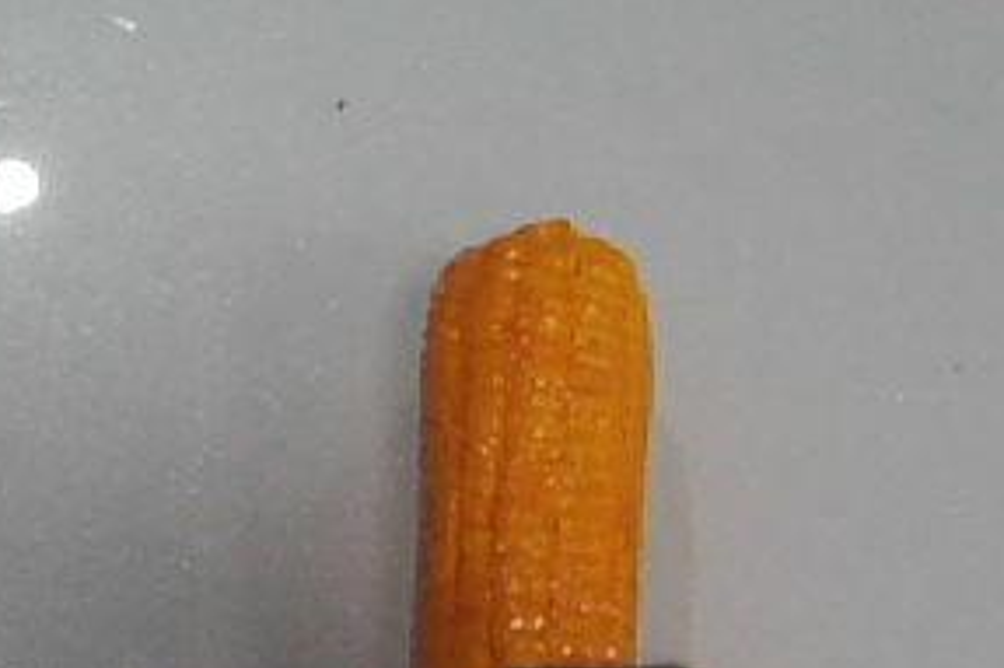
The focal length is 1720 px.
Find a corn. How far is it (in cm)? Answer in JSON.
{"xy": [540, 327], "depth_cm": 31.3}
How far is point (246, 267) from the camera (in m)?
0.37
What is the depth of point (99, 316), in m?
0.37
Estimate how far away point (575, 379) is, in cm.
30.8
